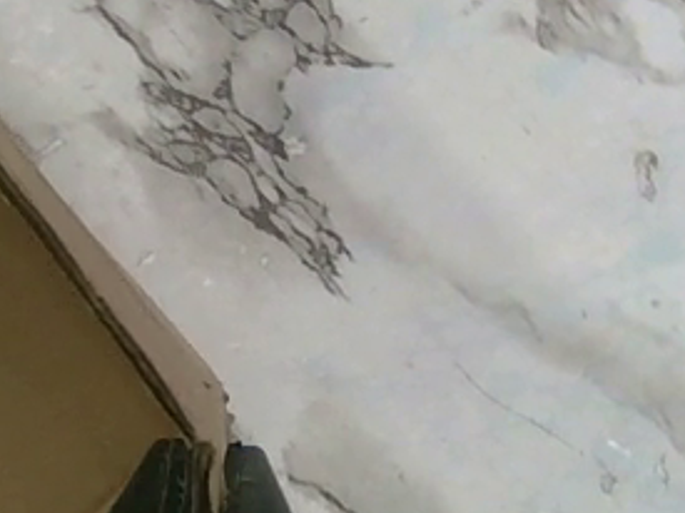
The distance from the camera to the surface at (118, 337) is 24.9 cm.
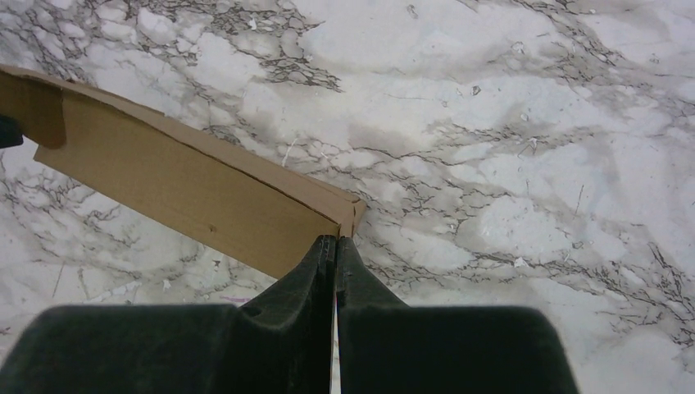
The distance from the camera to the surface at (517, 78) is 26.7 cm.
